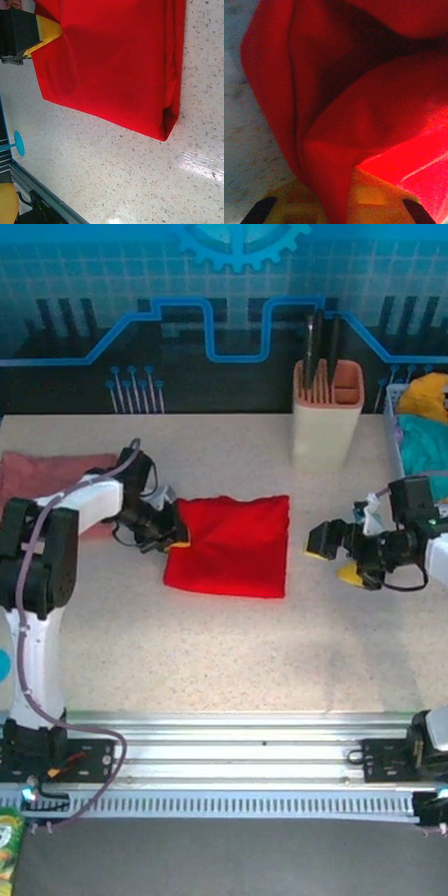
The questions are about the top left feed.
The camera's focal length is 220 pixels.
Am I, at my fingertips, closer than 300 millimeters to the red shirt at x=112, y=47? yes
